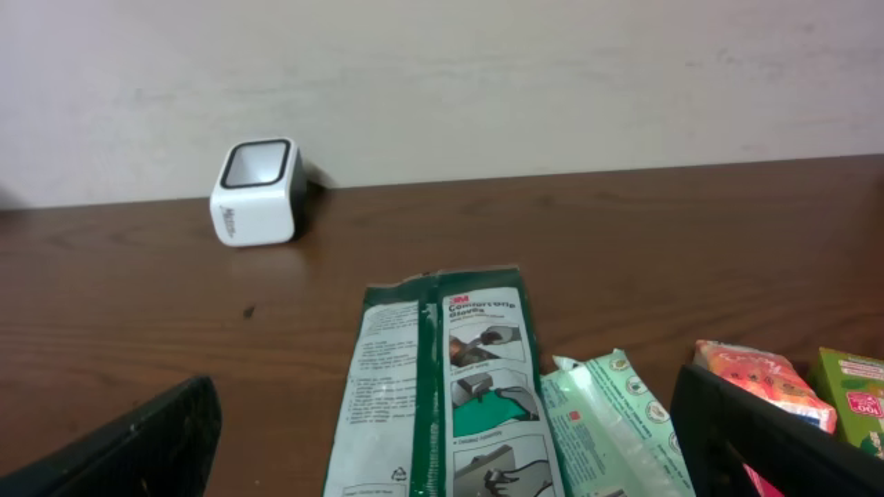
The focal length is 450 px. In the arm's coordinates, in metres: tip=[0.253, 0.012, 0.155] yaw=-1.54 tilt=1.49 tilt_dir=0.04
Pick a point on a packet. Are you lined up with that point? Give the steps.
Packet: pixel (444, 430)
Where the gripper would land if lowered vertically: below the picture
Offset right in the picture ≈ -0.012 m
Offset up in the picture ≈ 0.111 m
Picture right, in the arm's axes = (cos(yaw), sin(yaw)) = (cos(-1.54), sin(-1.54)) = (0.031, -1.000)
Picture up, in the arm's axes = (-sin(yaw), cos(yaw)) = (1.000, 0.031)
Move = offset right × picture right + offset up × picture up = -0.012 × (0.031, -1.000) + 0.111 × (1.000, 0.031) = (0.111, 0.015) m
Target = tip + move = (0.253, 0.012) + (0.111, 0.015) = (0.364, 0.027) m
Distance to move = √(0.111² + 0.015²) = 0.112 m
Lined up (within 0.02 m)? 0.112 ≥ 0.02, so no
